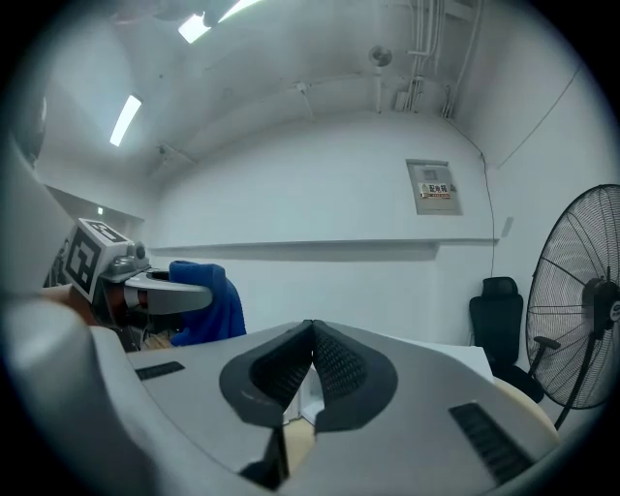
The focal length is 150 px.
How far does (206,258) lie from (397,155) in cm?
249.3

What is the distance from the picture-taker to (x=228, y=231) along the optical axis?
58.77 inches

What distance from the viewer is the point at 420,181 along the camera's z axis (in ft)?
3.447

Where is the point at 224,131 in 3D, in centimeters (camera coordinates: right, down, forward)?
(-126.9, -167.9, 159.6)

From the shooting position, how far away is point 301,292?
4.264 ft

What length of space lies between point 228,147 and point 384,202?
2.312 meters

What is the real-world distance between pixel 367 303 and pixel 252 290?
3.723 feet

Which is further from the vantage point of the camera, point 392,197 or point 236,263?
point 236,263

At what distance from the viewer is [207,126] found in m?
1.472

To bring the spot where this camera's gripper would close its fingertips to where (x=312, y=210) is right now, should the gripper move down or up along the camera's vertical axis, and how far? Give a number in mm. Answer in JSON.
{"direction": "up", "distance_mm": 372}

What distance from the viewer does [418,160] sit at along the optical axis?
41.80 inches

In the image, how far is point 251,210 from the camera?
1442 mm

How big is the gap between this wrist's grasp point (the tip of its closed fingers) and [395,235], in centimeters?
113.1

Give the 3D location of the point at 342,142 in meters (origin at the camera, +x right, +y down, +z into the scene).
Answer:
(0.307, -1.063, 1.289)

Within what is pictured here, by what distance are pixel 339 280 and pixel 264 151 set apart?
5.539 ft

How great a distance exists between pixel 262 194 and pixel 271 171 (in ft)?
0.908

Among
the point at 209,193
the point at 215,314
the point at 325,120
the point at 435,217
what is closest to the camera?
the point at 215,314

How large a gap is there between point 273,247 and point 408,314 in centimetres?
136.8

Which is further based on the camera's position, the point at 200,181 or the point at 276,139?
the point at 200,181

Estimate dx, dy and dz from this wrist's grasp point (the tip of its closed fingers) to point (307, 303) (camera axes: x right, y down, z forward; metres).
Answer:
(-0.034, 0.455, 1.162)

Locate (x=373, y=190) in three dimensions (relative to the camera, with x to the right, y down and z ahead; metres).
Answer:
(0.515, -0.480, 1.134)

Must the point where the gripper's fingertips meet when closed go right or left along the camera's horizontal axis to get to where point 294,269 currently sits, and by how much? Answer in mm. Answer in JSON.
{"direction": "left", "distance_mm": 162}

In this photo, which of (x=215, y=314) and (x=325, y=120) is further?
(x=325, y=120)

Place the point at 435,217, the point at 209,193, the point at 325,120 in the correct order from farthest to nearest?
the point at 209,193 → the point at 325,120 → the point at 435,217

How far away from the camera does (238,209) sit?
4.915 ft

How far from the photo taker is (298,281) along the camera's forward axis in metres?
1.321

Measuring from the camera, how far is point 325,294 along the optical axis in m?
1.238
